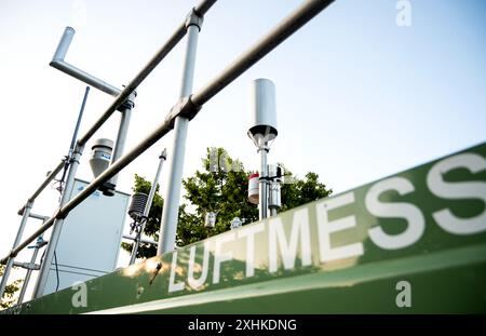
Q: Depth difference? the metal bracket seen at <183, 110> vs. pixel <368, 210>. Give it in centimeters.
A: approximately 65.3 centimetres
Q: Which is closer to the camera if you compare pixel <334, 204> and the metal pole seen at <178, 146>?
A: pixel <334, 204>
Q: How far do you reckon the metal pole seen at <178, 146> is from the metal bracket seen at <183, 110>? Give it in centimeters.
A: approximately 14.5 centimetres
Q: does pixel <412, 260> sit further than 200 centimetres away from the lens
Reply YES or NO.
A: NO
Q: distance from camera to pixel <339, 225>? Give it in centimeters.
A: approximately 99.7 centimetres
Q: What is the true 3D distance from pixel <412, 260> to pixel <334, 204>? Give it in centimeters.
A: approximately 21.4 centimetres
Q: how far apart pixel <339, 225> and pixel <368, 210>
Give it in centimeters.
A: approximately 7.8 centimetres
